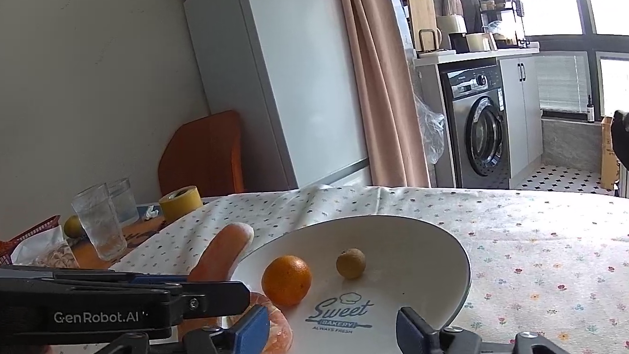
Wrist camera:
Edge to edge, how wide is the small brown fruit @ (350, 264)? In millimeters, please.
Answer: 27 millimeters.
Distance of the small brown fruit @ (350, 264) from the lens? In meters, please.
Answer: 0.311 meters.
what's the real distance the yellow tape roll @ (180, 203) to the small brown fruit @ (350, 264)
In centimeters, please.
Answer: 41.7 centimeters.
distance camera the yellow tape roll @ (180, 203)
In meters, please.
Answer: 0.598 meters.
